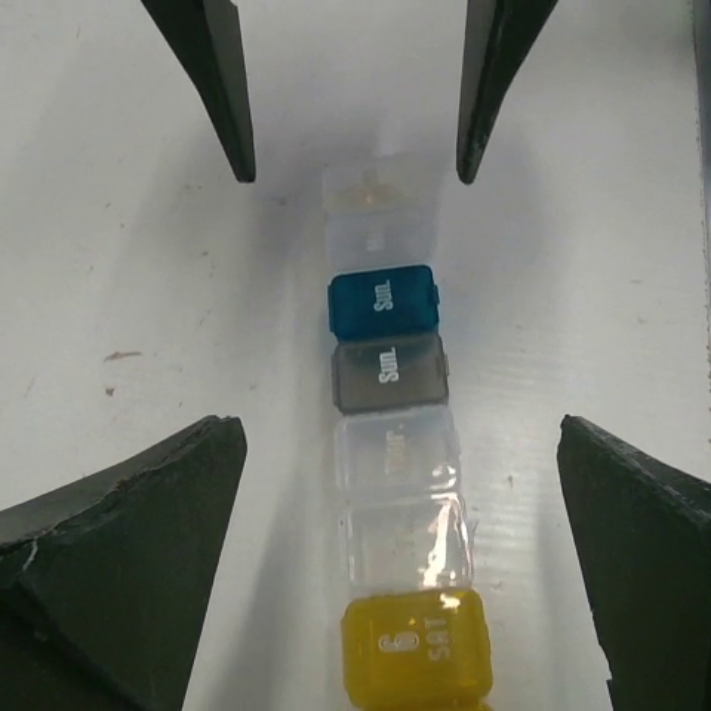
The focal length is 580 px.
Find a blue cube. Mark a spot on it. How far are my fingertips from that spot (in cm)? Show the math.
Where the fingertips would meet: pixel (396, 431), depth ≈ 14.9 cm
Blue cube: pixel (387, 302), depth ≈ 21.3 cm
Ahead = object depth - fingertip depth = 21.3 - 14.9 = 6.4 cm
Right of the fingertips ≈ -0.3 cm
Down from the fingertips ≈ -3.9 cm
Straight-line distance = √(ahead² + right² + down²) = √(6.4² + (-0.3)² + (-3.9)²) = 7.5 cm
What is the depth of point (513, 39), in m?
0.162
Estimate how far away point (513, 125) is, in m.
0.275
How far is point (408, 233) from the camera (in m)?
0.248
